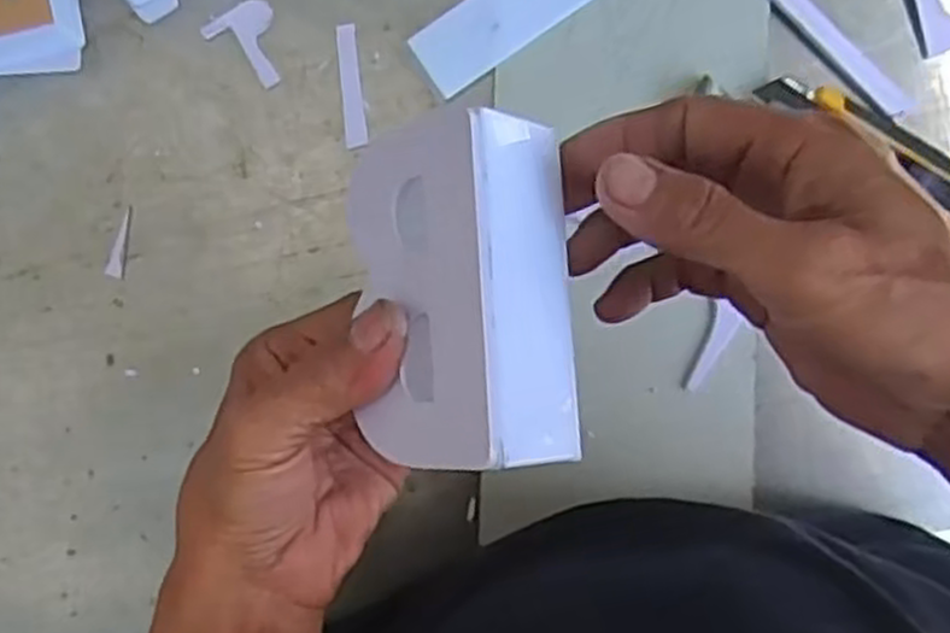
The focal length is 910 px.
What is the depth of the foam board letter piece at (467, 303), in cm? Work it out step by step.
Opposite edges: (458, 108), (469, 470)
Physical size ~ 11.8 cm
Apparent size = sqrt((469 - 458)**2 + (470 - 108)**2) = 362 px
Depth = focal length * physical size / apparent size = 910 * 11.8 / 362 = 29.7 cm
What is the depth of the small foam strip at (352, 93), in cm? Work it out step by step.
Opposite edges: (346, 23), (357, 148)
Physical size ~ 6.8 cm
Apparent size = sqrt((357 - 346)**2 + (148 - 23)**2) = 125 px
Depth = focal length * physical size / apparent size = 910 * 6.8 / 125 = 49.5 cm
